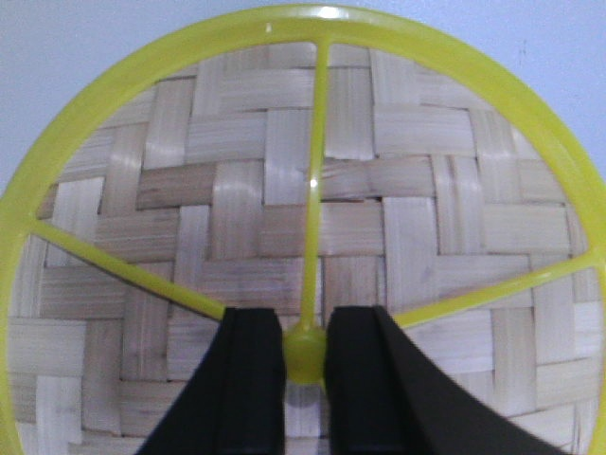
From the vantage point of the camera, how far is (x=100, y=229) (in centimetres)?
14.0

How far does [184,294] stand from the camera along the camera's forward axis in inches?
5.21

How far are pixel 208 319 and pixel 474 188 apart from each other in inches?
3.48

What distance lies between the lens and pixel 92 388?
5.18 inches

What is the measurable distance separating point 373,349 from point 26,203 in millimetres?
115

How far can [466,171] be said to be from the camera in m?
0.14

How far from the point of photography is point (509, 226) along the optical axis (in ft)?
0.47

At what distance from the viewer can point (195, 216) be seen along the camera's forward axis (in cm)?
13.7

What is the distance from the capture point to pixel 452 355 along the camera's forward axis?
13.3 cm

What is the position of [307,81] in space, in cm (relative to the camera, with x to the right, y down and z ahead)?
(0.2, -4.3, 15.0)

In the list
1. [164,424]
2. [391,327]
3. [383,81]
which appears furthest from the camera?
[383,81]

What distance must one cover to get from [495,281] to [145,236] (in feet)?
0.34

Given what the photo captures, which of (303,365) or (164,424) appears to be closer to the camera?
(164,424)

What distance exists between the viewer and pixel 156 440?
0.239 ft

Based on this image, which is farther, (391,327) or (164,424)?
(391,327)

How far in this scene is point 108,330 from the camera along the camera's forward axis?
0.13m

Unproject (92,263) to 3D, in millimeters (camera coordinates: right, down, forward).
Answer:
(-61, 14, 138)

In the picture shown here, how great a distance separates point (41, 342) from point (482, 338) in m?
0.13

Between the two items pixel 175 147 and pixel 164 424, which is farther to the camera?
pixel 175 147

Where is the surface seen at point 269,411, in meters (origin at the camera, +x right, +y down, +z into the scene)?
(-0.005, 0.033, 0.080)

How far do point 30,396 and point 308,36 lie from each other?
0.457 feet

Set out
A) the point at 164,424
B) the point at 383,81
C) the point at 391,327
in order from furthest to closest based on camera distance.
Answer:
the point at 383,81 → the point at 391,327 → the point at 164,424
